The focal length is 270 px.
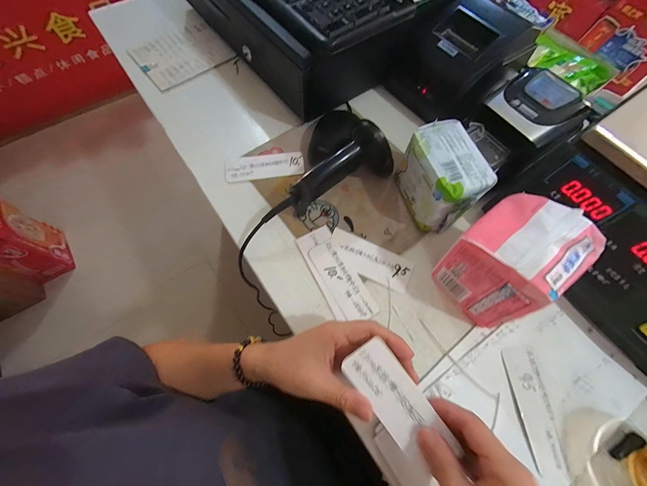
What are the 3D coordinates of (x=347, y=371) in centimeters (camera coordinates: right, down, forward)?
(2.0, 10.9, 23.4)

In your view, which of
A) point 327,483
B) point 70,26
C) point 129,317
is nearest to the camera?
point 327,483

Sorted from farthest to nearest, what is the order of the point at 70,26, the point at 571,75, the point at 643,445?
the point at 70,26, the point at 571,75, the point at 643,445

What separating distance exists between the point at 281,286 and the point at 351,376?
14.0 centimetres

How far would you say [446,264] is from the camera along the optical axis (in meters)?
0.30

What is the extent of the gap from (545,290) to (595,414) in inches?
6.99

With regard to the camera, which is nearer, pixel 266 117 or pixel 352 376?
pixel 352 376

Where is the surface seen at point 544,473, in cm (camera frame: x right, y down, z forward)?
(20.9, 21.7, 25.9)

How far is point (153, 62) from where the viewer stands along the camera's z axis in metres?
0.48

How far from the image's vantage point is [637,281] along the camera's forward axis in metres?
0.28

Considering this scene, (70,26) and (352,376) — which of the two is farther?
(70,26)

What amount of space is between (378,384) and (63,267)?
4.576 ft

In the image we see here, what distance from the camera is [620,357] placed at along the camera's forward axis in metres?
0.30

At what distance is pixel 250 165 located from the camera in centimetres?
39.7

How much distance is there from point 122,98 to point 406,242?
1.84 metres

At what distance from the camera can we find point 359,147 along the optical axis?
331 mm

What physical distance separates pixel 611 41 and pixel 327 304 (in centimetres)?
197.2

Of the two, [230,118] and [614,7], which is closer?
[230,118]

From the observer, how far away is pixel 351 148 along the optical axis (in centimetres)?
33.1

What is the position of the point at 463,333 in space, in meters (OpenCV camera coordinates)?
(0.161, 0.104, 0.316)

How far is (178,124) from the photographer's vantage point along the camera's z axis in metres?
0.44

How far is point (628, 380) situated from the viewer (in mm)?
293

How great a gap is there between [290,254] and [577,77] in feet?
2.36
